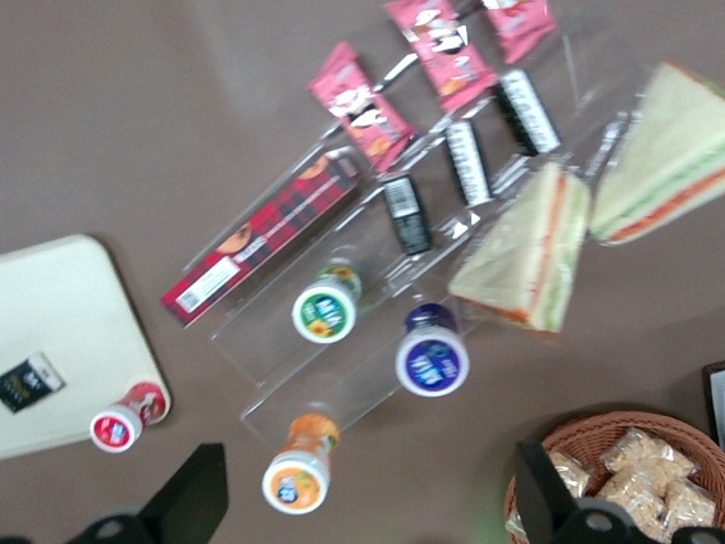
Would a leftward swipe starting at the small black packet seen at column 407, row 215, as seen by the camera, head toward the sandwich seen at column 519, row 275?

no

If the photo were cut along a vertical line running between the sandwich and the small black packet seen at column 407, row 215, which piece would hold the sandwich, the right or left one?

right

